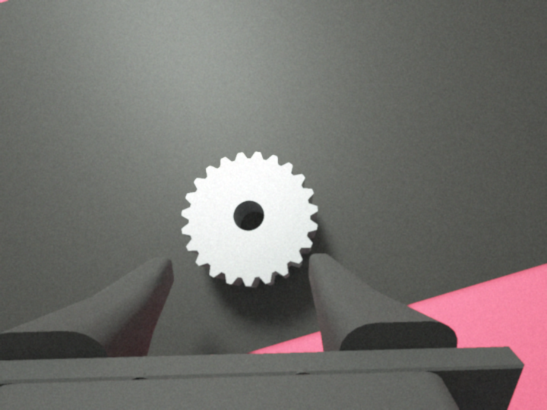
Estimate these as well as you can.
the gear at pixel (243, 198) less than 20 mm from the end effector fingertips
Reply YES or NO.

NO

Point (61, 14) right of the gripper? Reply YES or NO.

NO

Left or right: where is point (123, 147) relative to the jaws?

Left, as far as I can tell.

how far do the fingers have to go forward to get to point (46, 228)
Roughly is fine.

4 cm forward.

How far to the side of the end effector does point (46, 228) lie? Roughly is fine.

Probably 10 cm to the left.

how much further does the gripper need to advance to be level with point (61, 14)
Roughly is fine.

Still 13 cm.

